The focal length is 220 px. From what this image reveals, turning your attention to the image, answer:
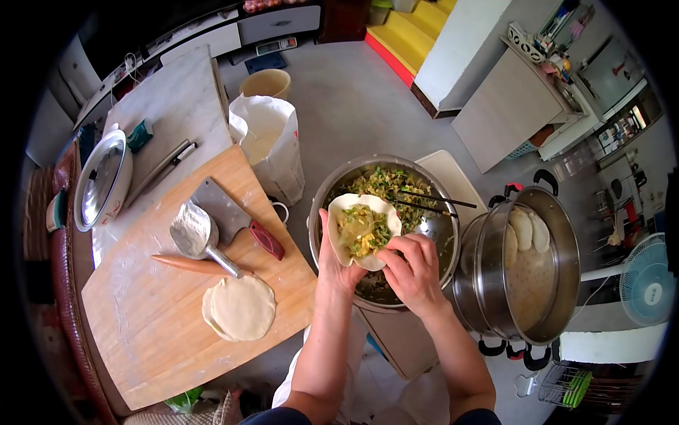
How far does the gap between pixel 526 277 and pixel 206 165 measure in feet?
2.858

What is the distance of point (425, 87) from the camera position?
113.9cm

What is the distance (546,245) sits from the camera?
37.8 centimetres

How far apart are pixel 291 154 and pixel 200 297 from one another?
1.658 ft

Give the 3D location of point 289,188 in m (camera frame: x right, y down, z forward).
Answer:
(-0.240, -0.129, 0.818)

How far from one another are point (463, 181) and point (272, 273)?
0.585 m

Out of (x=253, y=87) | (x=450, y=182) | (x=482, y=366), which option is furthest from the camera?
(x=253, y=87)

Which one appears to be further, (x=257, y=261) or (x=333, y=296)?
(x=257, y=261)

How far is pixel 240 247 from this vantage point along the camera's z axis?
1.442 feet

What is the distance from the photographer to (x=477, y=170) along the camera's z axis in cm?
119.5

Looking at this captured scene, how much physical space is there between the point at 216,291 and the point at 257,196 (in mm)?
245

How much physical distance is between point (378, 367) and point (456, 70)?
5.108 ft

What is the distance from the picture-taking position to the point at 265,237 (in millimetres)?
441

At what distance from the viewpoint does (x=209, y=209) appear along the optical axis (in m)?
0.449

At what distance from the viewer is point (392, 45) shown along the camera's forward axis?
1284 mm

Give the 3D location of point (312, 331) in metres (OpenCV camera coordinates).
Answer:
(-0.062, 0.175, 0.314)

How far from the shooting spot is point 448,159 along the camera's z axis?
62.7 cm

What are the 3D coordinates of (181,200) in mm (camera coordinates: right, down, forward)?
(-449, -58, 445)

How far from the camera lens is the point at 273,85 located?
0.855 m

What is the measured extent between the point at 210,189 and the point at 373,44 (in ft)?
5.757

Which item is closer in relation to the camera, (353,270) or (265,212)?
(353,270)

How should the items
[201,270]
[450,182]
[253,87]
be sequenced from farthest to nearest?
[253,87]
[450,182]
[201,270]

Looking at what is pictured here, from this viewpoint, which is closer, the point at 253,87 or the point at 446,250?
the point at 446,250
